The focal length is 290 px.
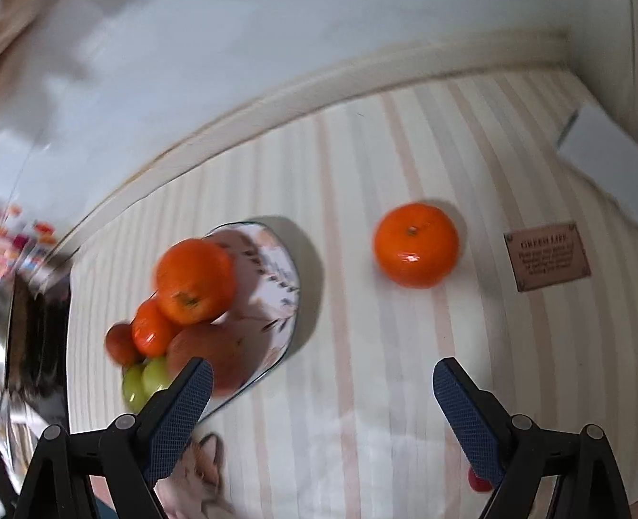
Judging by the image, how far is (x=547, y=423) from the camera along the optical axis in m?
0.146

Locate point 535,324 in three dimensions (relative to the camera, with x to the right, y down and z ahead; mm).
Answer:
(167, 47, 178)

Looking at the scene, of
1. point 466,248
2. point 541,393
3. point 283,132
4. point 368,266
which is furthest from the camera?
point 283,132

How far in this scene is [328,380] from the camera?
0.228 metres

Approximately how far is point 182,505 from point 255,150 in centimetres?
45.8

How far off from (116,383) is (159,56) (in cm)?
43.7

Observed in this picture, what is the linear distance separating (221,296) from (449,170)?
0.758 feet

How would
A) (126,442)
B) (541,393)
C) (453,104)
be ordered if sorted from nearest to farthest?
(126,442)
(541,393)
(453,104)

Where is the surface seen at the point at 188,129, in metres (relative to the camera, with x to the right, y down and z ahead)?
(-0.173, -0.176, 0.340)

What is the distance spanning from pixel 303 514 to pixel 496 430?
0.747ft

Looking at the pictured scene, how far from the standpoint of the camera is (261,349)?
0.219 metres

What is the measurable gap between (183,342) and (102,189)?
0.381 m

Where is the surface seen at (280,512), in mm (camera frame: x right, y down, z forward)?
(-36, 231, 195)

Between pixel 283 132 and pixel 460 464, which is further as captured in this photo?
pixel 283 132

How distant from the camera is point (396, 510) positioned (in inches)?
6.49

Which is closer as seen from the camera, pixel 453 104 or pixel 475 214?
pixel 475 214

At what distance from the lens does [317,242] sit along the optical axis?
277mm

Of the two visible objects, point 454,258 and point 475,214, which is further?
point 475,214

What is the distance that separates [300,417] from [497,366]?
165 millimetres

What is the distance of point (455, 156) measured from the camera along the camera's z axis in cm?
25.1

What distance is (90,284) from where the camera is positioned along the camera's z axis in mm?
456

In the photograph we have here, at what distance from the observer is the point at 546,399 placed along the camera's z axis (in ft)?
0.505

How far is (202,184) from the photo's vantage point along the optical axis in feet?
1.258
